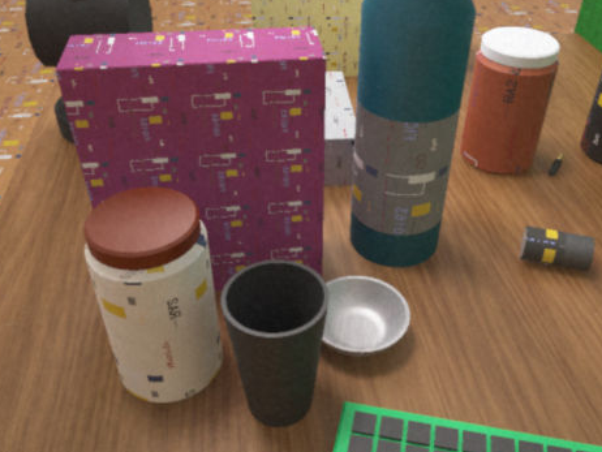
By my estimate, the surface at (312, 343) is 39.4 centimetres from the camera.
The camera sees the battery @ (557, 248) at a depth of 55.7 centimetres.
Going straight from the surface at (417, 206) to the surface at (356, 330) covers 12.0 centimetres.
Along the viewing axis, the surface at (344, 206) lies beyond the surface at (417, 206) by 12.0 centimetres.
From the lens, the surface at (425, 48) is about 44.3 centimetres away.
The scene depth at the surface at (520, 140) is 66.3 centimetres.
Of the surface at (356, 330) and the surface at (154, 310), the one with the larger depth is the surface at (356, 330).
